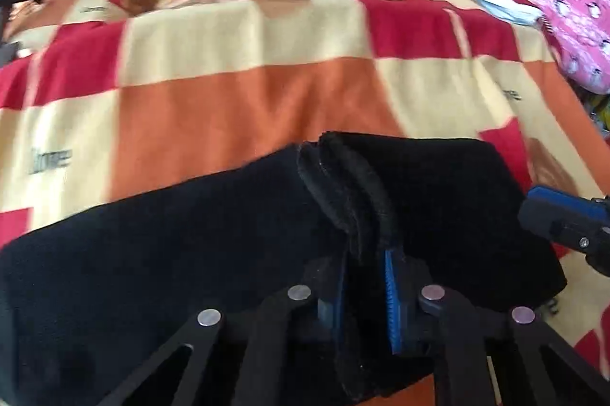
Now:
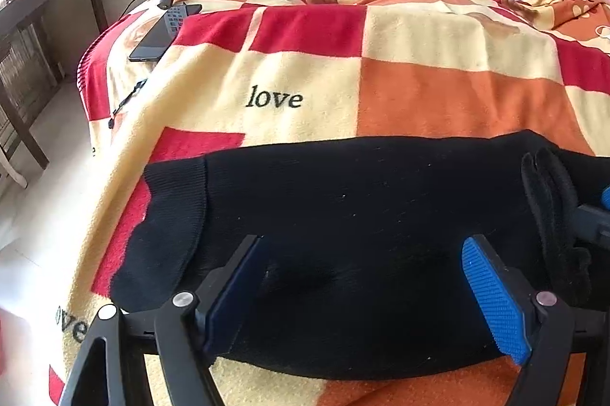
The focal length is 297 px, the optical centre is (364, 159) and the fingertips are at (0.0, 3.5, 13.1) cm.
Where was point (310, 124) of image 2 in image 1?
[76, 184]
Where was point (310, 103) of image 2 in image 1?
[77, 158]
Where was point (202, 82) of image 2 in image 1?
[2, 153]
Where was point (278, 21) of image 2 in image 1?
[53, 63]
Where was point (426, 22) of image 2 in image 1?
[190, 23]
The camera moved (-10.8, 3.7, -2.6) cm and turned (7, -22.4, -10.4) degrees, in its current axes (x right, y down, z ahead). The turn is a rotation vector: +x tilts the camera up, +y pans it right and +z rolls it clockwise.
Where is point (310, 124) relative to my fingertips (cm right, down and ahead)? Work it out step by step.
Same point in image 1: (76, 184)
Lens distortion: too large to triangulate
Estimated depth ≈ 24.3 cm
Right of the camera = (x - centre x) * depth / focal length = (310 - 364) * 24.3 / 297 = -4.4 cm
Down from the camera = (y - centre y) * depth / focal length = (124 - 159) * 24.3 / 297 = -2.9 cm
Offset = (right, down, depth) - fingertips = (-4.4, -2.9, 24.3) - (0.0, 3.5, 13.1) = (-4.4, -6.4, 11.2) cm
Would closing now pinch that exact spot? no
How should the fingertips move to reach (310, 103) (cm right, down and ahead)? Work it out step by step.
Same point in image 1: (77, 158)
Lens distortion: too large to triangulate
Estimated depth ≈ 25.7 cm
Right of the camera = (x - centre x) * depth / focal length = (310 - 364) * 25.7 / 297 = -4.7 cm
Down from the camera = (y - centre y) * depth / focal length = (103 - 159) * 25.7 / 297 = -4.8 cm
Offset = (right, down, depth) - fingertips = (-4.7, -4.8, 25.7) - (0.0, 3.5, 13.1) = (-4.7, -8.3, 12.6) cm
Would closing now pinch that exact spot? no
